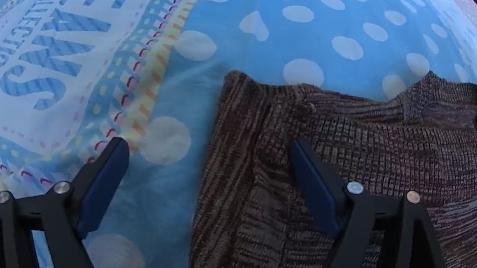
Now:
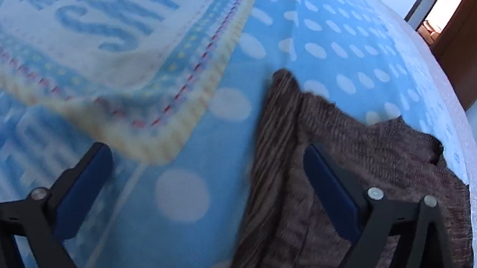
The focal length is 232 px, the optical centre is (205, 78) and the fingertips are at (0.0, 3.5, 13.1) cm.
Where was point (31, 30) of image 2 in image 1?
out of view
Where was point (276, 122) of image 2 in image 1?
[223, 157]
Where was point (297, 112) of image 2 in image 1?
[257, 132]
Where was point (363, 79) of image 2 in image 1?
[372, 32]
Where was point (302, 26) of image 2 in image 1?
out of view
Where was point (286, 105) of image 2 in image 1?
[240, 125]
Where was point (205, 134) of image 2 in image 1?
[137, 186]
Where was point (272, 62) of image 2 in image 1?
[227, 57]
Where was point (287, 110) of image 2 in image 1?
[240, 135]
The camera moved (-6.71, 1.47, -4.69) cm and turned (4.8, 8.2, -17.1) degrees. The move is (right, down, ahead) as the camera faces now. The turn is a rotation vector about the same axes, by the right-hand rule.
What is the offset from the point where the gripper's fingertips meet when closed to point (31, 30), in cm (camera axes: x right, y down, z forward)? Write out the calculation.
Same point in image 1: out of view, so can't triangulate
Depth ≈ 15.0 cm
Right of the camera ≈ -14.5 cm
Down from the camera ≈ -4.1 cm
From the fingertips = (right, down, depth) − fingertips = (-14.5, -4.1, 15.0) − (0.0, 3.5, 13.1) = (-14.5, -7.6, 1.9) cm
Between the fingers? no
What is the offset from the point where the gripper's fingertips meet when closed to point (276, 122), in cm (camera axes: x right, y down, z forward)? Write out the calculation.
Same point in image 1: (223, 157)
Lens distortion: small
Without the rotation = (223, 157) rotated by (-4.8, -8.2, 17.1) degrees = (162, 177)
Parallax in x = 162 − 276 = -114 px
Pixels from centre = 162 − 205 = -43 px
Depth = (focal length × move right − pixels from centre × move ahead) / parallax = (232 × (-6.71) − (-43) × (-4.69)) / (-114) = (-1556.72 − 201.67) / (-114) = -1758.39 / (-114) = 15.4 cm
Right of the camera ≈ 4.9 cm
Down from the camera ≈ 3.0 cm
From the fingertips = (right, down, depth) − fingertips = (4.9, 3.0, 15.4) − (0.0, 3.5, 13.1) = (4.9, -0.5, 2.3) cm
Between the fingers? no
